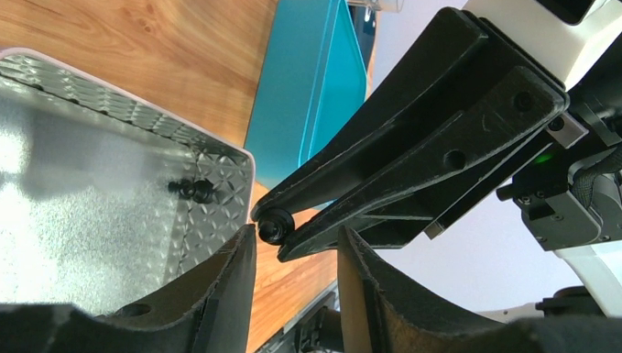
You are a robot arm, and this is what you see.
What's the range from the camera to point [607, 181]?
10.2 in.
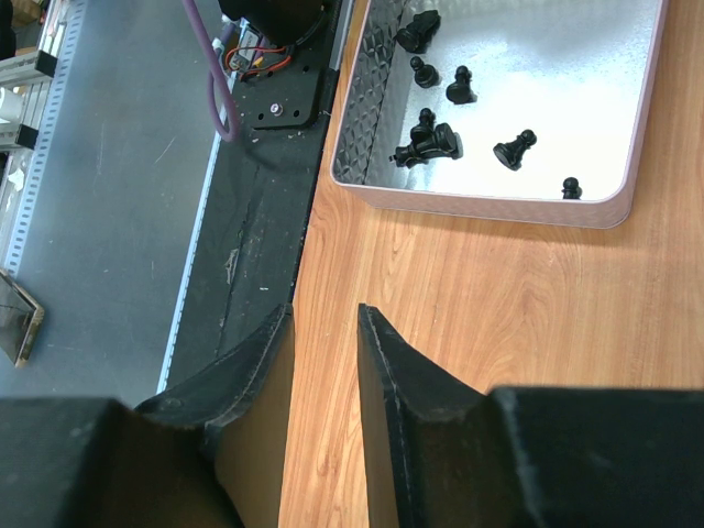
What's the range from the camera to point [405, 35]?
13.3 in.
